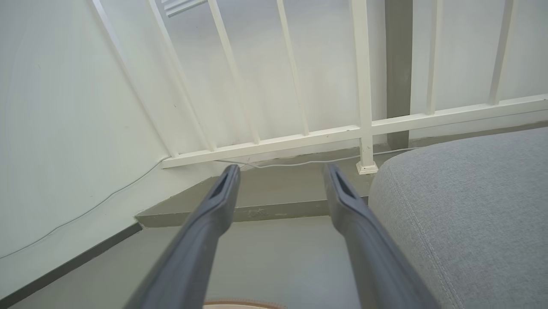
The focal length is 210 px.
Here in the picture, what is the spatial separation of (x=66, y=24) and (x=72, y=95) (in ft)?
0.744

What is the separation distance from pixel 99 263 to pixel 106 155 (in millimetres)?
444

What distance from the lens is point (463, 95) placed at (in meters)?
0.660

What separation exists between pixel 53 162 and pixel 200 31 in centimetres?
72.5

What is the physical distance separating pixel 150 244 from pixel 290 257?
592mm

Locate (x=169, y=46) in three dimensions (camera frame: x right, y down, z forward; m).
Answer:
(-0.341, -0.353, 0.673)

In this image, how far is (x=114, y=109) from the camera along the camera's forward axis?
771 millimetres

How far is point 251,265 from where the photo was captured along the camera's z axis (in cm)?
64.0

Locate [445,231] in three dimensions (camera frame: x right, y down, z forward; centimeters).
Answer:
(20.6, 9.2, 24.4)

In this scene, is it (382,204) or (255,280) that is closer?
(382,204)

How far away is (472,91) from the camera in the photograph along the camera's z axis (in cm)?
64.7

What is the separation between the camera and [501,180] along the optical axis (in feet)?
0.836

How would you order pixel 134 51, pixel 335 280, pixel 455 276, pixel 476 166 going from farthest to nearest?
pixel 134 51
pixel 335 280
pixel 476 166
pixel 455 276

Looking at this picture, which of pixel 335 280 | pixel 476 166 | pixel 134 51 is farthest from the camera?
pixel 134 51

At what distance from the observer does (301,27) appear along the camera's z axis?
78.0 cm

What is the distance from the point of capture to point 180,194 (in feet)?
3.221

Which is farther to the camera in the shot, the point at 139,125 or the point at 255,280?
the point at 139,125

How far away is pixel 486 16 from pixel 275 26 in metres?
0.646

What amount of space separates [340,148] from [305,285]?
606 mm

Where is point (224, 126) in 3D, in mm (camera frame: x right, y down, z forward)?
(-243, -137, 1039)

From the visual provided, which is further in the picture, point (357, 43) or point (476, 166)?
point (357, 43)

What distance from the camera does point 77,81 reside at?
27.10 inches

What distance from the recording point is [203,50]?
0.869 m
